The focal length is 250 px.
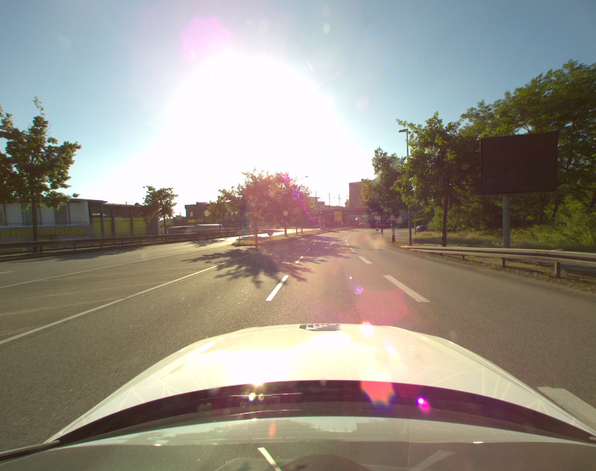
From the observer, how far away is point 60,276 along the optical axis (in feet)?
29.4

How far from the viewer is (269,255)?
15090 millimetres

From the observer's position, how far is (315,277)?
7.99 meters

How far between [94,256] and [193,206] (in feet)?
146

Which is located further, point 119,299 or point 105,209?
point 105,209

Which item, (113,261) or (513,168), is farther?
(113,261)

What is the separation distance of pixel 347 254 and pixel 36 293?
12.6 metres

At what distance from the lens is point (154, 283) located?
296 inches

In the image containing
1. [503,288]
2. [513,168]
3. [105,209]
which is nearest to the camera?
[503,288]

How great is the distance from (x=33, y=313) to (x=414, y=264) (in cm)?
1121

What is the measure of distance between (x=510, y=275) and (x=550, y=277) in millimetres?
869

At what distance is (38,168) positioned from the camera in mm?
14427

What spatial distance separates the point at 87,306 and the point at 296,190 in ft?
106

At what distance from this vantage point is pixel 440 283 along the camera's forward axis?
21.6ft

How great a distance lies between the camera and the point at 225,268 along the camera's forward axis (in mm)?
10143

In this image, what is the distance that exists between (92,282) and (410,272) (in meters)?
9.98

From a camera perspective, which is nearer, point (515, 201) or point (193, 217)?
point (515, 201)

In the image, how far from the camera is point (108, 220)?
125ft

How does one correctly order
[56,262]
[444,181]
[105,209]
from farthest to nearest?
[105,209] > [56,262] > [444,181]

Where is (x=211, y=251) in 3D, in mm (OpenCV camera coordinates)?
(-5835, 1070, 17681)

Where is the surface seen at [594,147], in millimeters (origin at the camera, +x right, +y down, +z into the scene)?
(21995, -6437, 16691)

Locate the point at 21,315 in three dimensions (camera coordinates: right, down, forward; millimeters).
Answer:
(-5002, 1429, 4994)

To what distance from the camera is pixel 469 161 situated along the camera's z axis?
1055cm
